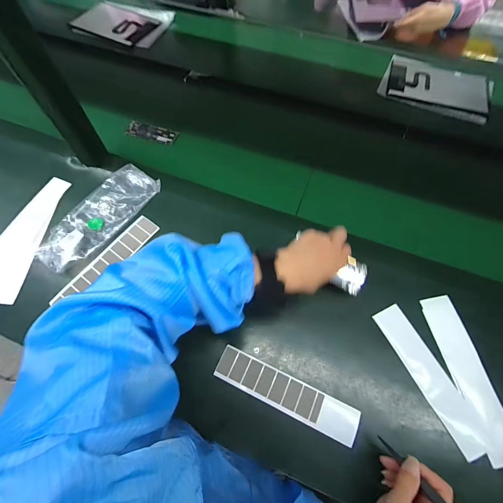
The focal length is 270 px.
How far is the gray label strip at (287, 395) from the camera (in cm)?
40.4
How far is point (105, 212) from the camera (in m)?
0.516
